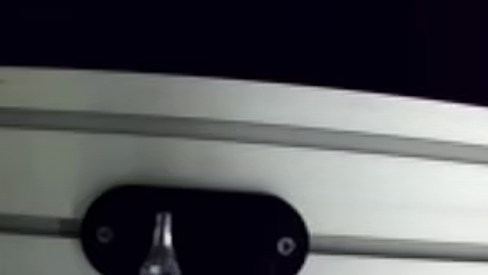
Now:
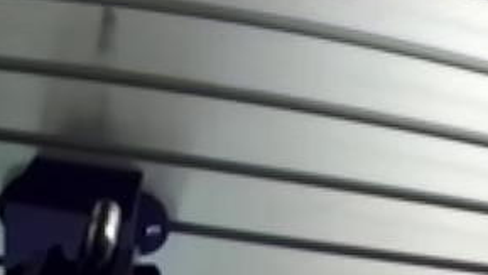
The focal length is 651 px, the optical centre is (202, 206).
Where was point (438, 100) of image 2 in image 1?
out of view
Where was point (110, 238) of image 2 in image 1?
out of view
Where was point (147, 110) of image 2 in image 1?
out of view
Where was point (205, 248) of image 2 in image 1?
out of view
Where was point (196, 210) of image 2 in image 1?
out of view
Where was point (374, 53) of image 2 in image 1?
out of view
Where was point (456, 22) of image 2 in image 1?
out of view
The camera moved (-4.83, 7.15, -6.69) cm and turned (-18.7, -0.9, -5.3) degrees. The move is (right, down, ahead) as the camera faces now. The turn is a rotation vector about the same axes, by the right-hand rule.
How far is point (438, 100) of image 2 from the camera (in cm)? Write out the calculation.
In image 1: out of view, so can't triangulate
Estimated depth ≈ 40.1 cm
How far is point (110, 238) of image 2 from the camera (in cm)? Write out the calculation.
In image 1: out of view, so can't triangulate
Estimated depth ≈ 18.8 cm
